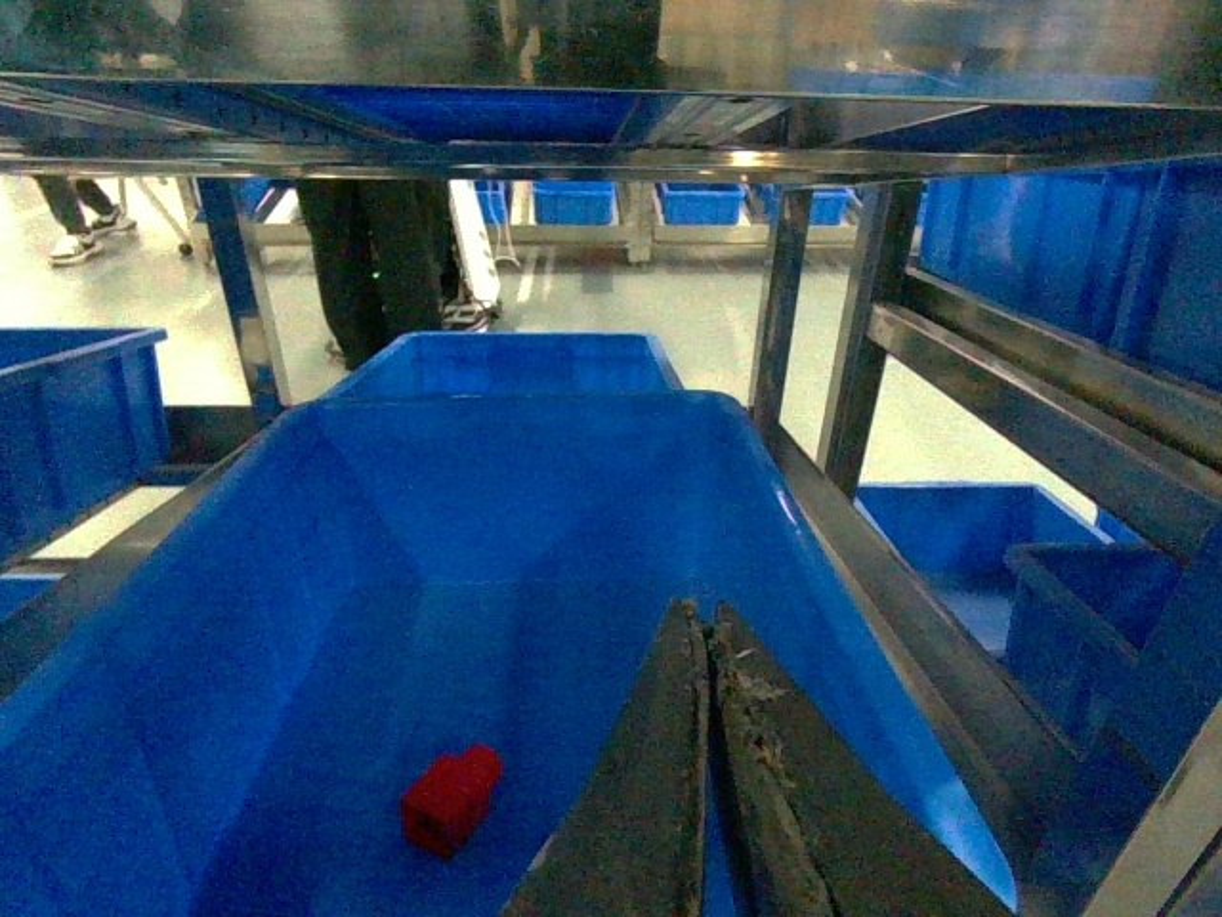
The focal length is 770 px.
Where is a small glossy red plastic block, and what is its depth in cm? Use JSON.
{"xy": [447, 803], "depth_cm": 39.6}
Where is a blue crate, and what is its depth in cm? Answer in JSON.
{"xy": [83, 419], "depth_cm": 84.3}
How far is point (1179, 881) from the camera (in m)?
0.326
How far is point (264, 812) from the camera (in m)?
0.426
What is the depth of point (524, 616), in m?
0.596
